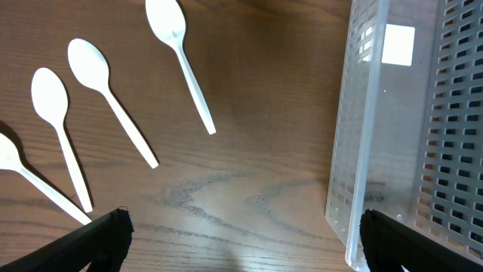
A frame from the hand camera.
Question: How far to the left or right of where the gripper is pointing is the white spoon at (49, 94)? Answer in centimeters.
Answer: Left by 21.6 cm

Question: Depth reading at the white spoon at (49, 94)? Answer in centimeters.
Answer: 27.1 cm

